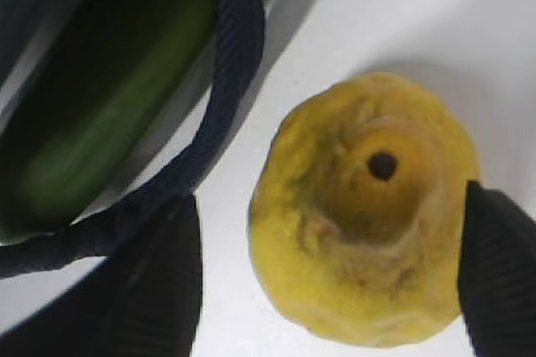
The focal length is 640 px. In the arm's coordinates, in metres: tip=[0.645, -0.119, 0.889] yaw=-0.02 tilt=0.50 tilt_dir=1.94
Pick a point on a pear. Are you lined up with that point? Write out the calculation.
Pear: at (362, 207)
Where the gripper would land: (355, 214)
Error right in the image: about 0.002 m
Error up in the image: about 0.002 m
Image right, in the arm's axes = (cos(yaw), sin(yaw)) = (cos(-0.02), sin(-0.02)) = (1.000, -0.020)
Image up, in the arm's axes = (-sin(yaw), cos(yaw)) = (0.020, 1.000)
Move = error right * image right + error up * image up = 0.002 * (1.000, -0.020) + 0.002 * (0.020, 1.000) = (0.002, 0.002) m
Target = tip + move = (0.645, -0.119) + (0.002, 0.002) = (0.647, -0.117) m
Length of the move = sqrt(0.002^2 + 0.002^2) = 0.003 m
Lined up (within 0.02 m)? 0.003 < 0.02, so yes
